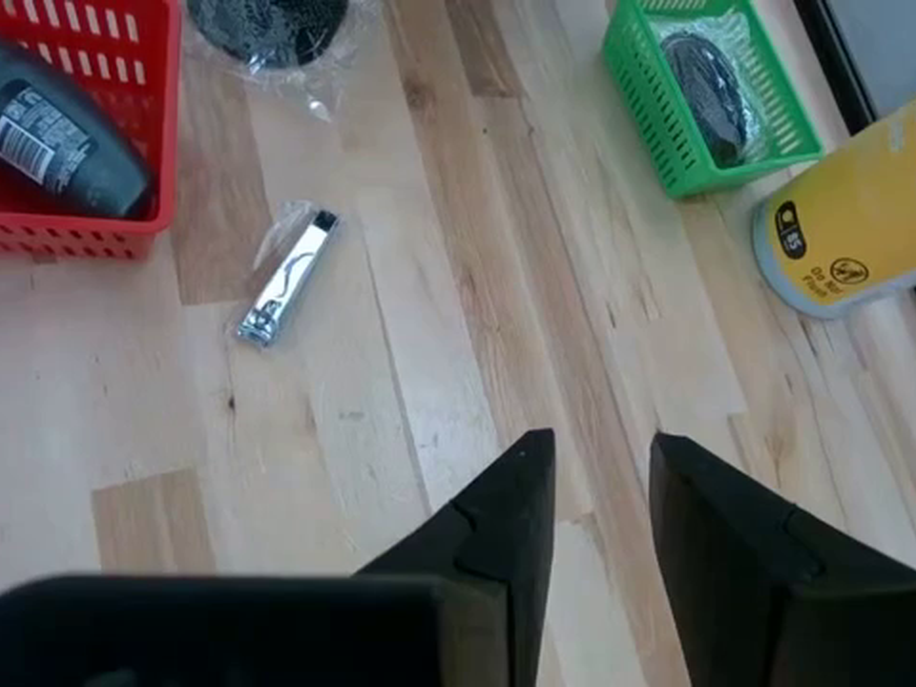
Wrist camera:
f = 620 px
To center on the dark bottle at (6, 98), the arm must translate left.
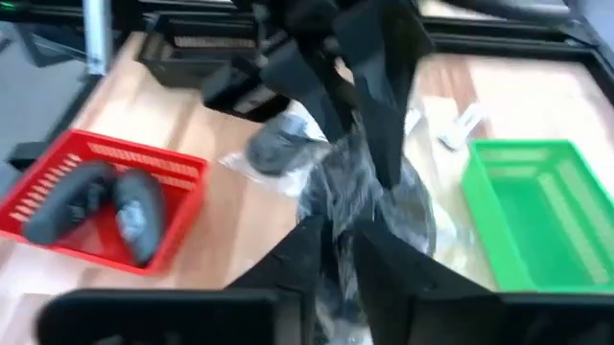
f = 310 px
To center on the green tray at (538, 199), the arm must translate right.
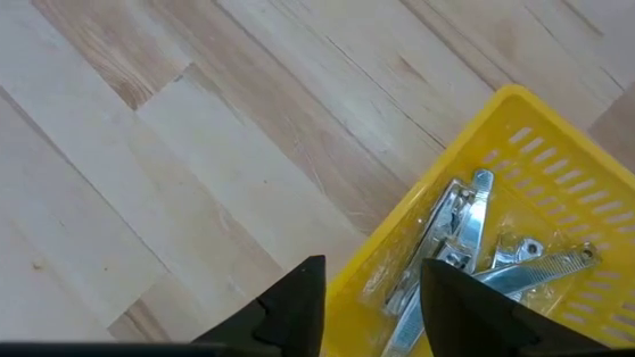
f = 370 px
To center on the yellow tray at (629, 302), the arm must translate right.
